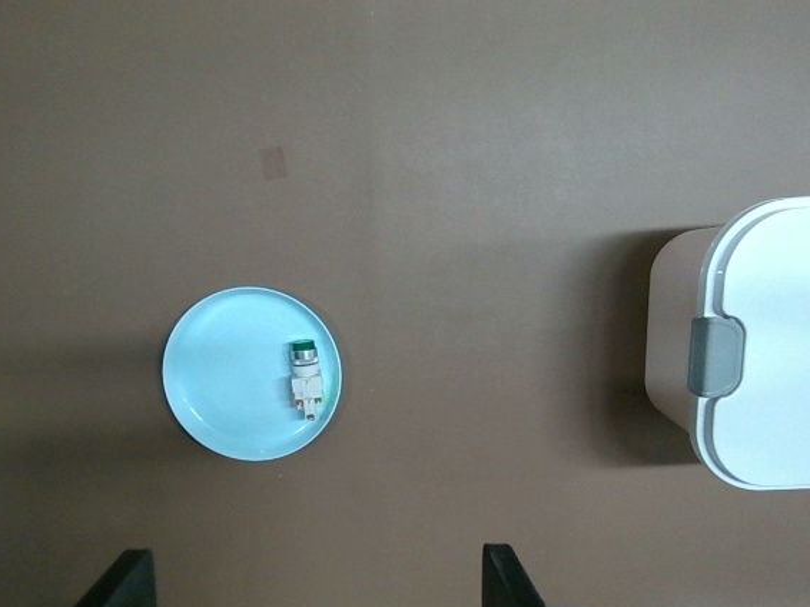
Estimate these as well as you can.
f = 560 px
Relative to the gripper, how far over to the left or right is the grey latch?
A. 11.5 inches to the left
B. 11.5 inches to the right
B
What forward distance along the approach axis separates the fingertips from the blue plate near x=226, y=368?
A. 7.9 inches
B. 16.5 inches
B
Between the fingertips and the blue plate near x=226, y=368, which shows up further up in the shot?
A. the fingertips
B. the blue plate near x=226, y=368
B
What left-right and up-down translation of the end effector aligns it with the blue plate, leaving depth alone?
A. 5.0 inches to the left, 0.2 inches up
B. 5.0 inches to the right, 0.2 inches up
A
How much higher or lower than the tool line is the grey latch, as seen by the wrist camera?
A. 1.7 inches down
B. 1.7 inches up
B
